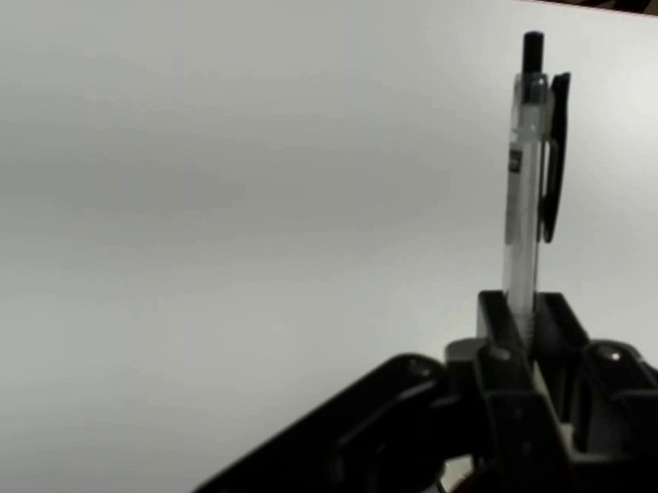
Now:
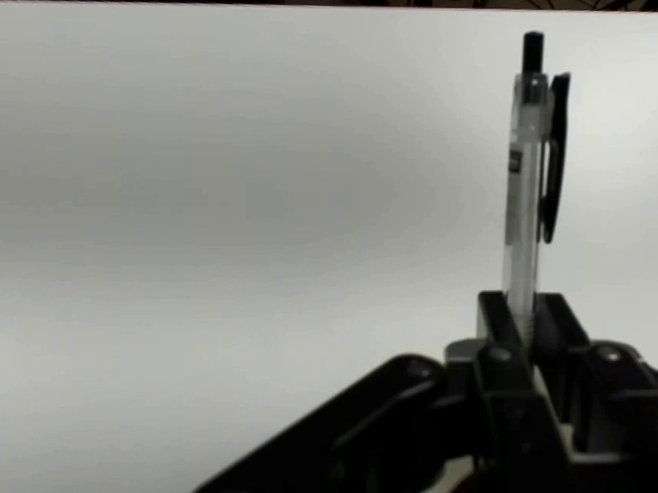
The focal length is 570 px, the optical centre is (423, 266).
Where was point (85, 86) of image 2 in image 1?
[207, 43]
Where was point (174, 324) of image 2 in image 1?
[270, 264]
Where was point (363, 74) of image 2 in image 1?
[448, 58]
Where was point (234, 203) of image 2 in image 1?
[325, 166]
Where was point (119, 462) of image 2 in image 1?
[223, 367]
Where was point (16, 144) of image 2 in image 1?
[149, 90]
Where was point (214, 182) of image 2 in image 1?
[311, 145]
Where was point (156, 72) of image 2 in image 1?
[268, 36]
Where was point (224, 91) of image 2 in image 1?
[325, 61]
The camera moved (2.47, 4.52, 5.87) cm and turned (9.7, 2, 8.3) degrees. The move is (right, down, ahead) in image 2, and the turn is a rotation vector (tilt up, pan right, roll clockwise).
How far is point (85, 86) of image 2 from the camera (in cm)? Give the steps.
In image 1: (207, 43)
Lens distortion: small
Without the rotation = (207, 43) rotated by (-9.7, -2, -8.3) degrees = (172, 179)
Disparity in y = 179 - 86 = 93 px
Pixels from centre = 179 - 266 = -87 px
Depth = (focal length · move down - pixels from centre · move ahead) / disparity = (570 · 4.52 - (-87) · 5.87) / 93 = (2576.4 - (-510.69)) / 93 = 3087.09 / 93 = 33.2 cm
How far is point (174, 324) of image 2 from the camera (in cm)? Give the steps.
In image 1: (270, 264)
Lens distortion: small
Without the rotation = (270, 264) rotated by (-9.7, -2, -8.3) degrees = (254, 386)
Disparity in x = 254 - 174 = 80 px
Pixels from centre = 254 - 423 = -169 px
Depth = (focal length · move right - pixels from centre · move ahead) / disparity = (570 · 2.47 - (-169) · 5.87) / 80 = (1407.9 - (-992.03)) / 80 = 2399.93 / 80 = 30.0 cm
